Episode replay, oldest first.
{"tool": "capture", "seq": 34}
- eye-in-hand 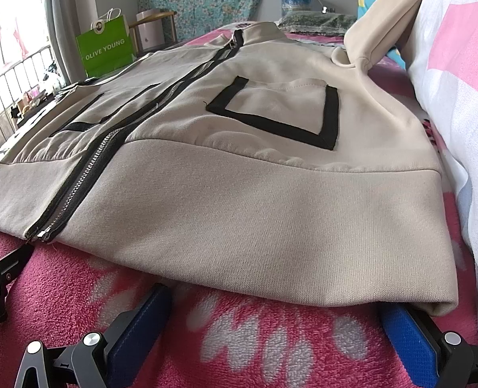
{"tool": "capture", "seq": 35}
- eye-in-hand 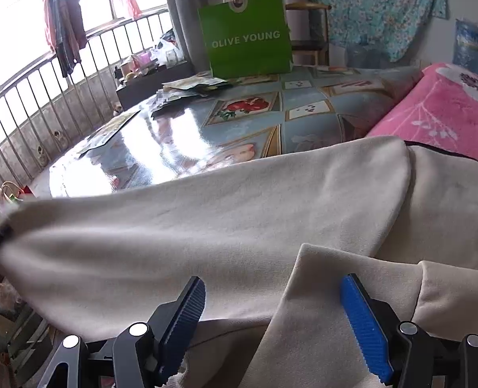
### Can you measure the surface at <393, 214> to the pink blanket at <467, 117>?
About 29.8 cm.

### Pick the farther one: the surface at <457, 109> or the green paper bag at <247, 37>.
Looks like the green paper bag at <247, 37>.

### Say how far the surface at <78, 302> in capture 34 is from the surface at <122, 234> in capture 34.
Approximately 4.3 cm.

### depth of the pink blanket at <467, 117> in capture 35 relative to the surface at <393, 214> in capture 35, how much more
About 10.4 cm.

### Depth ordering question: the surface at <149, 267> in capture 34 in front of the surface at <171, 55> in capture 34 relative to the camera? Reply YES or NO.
YES

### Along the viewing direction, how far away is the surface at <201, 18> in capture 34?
I'd say 186.7 cm.

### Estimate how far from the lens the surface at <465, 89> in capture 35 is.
31.5 cm, roughly.

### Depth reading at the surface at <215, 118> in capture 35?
The camera is 44.1 cm from the surface at <215, 118> in capture 35.

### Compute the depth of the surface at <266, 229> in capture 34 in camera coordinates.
I'd say 9.8 cm.

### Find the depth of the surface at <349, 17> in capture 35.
About 142.7 cm.

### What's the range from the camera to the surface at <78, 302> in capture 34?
That's 9.1 cm.

